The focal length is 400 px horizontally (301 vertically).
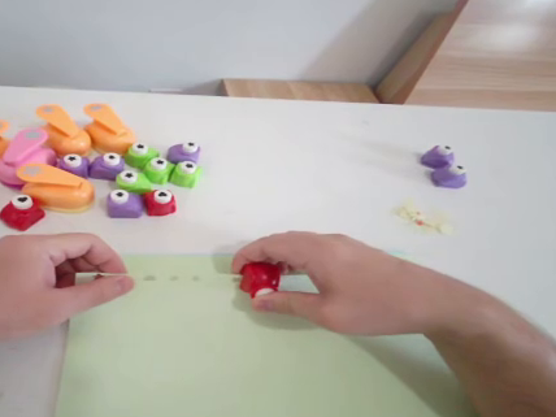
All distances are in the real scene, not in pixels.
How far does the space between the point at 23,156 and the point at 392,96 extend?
977 millimetres

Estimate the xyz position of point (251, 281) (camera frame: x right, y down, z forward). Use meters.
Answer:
(-0.023, 0.075, 0.315)

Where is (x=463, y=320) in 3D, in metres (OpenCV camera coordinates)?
(0.100, 0.084, 0.259)

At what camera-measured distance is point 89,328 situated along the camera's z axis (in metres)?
0.262

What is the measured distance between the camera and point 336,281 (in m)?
0.269

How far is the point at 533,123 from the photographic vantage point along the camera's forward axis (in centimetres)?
64.3

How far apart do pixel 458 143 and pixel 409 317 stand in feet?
1.268

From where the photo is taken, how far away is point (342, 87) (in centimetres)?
113.5

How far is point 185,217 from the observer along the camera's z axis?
380 mm

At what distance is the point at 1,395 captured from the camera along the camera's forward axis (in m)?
0.229

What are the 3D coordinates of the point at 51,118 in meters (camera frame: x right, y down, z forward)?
(-0.211, -0.113, 0.342)

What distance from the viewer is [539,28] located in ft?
3.653

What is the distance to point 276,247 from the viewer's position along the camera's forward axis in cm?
29.7

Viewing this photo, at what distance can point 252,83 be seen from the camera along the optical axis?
1.035m

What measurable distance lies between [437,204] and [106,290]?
0.362 m

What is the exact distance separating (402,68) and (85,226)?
0.967 meters
